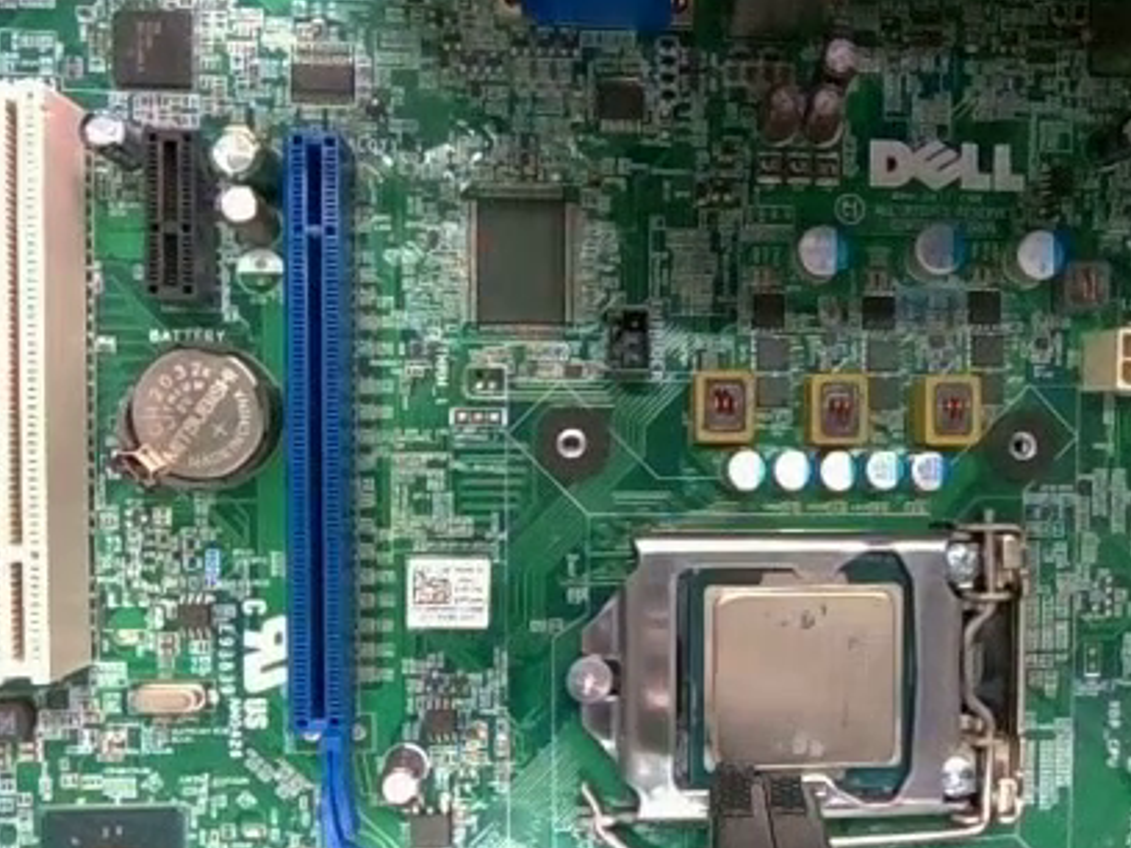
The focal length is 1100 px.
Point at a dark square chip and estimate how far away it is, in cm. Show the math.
Pixel: (151, 37)
Edges: (152, 9), (152, 90)
Size in the image = 90 - 9 = 81 px
Real size ≈ 1.3 cm
Depth = focal length · real size / size in the image = 1100 · 1.3 / 81 = 17.7 cm
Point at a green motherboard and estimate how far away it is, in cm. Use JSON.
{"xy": [663, 300], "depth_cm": 17.9}
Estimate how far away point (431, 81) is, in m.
0.174
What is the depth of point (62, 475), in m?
0.161
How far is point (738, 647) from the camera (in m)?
0.177
